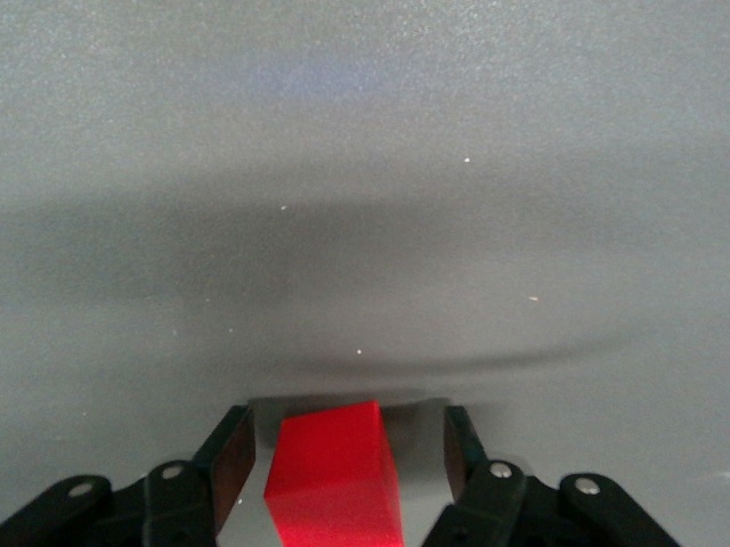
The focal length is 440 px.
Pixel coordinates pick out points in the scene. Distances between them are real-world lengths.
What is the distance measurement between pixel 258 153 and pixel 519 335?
0.315 ft

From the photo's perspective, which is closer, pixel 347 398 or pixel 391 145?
pixel 391 145

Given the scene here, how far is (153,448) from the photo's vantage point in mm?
147

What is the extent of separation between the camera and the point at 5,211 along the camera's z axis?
4.84 inches

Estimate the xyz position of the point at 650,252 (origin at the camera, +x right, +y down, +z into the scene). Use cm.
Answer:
(8.6, -0.7, 13.3)

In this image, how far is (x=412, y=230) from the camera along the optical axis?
0.421 ft

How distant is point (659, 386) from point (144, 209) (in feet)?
0.565

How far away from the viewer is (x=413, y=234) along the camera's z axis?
12.9 cm

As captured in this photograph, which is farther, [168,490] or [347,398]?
[347,398]

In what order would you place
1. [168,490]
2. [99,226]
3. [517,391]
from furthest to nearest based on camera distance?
[517,391] > [99,226] > [168,490]

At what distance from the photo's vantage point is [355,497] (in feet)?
0.380

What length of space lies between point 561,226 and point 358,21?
0.080 m

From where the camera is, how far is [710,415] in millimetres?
151

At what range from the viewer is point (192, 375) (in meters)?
0.139

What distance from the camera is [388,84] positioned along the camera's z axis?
0.382 feet

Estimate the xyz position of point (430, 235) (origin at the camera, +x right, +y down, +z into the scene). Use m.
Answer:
(0.018, -0.012, 0.129)

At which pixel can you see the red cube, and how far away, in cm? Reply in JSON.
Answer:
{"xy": [333, 472], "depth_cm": 11.9}

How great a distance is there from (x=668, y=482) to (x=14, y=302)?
22.7 centimetres
